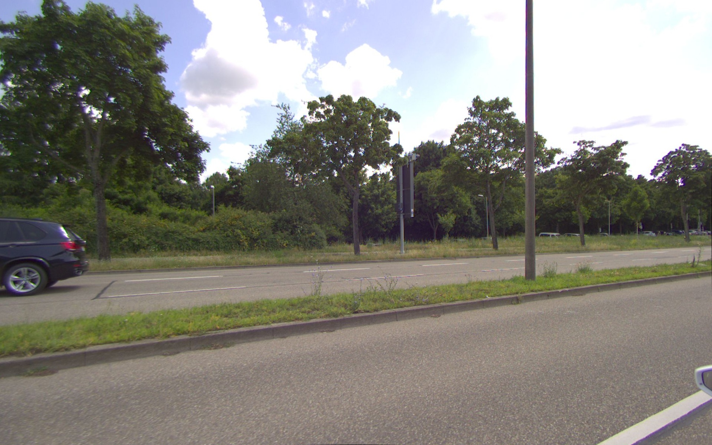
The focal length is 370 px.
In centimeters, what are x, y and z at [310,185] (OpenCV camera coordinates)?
(-360, -288, 2736)

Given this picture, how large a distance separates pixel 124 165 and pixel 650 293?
871 inches

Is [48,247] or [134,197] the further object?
[134,197]

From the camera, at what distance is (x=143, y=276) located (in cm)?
1192

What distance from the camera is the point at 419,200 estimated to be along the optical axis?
5995cm

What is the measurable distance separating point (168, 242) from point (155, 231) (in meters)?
1.11

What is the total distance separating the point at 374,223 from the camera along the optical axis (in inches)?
1680

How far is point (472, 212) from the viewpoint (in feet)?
178

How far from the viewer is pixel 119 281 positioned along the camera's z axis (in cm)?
1009

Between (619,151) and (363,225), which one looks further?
(363,225)

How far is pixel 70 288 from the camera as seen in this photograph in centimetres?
891

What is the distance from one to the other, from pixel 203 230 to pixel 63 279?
14681 millimetres

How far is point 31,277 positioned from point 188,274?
4.57 metres

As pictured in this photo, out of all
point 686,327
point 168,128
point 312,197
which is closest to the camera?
point 686,327

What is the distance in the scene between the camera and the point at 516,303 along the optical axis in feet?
23.4

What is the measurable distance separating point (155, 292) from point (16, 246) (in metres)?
3.19

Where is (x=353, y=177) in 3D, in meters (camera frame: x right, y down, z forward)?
(-0.33, -2.70, 21.54)

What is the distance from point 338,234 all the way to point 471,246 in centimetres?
2531

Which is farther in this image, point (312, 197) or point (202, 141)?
point (312, 197)

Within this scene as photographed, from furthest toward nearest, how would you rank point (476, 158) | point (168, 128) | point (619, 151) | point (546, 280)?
1. point (619, 151)
2. point (476, 158)
3. point (168, 128)
4. point (546, 280)

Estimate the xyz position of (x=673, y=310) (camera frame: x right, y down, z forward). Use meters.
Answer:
(5.78, 1.51, 6.70)

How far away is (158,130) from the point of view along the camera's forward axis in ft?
52.2

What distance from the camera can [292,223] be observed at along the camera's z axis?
26369 millimetres
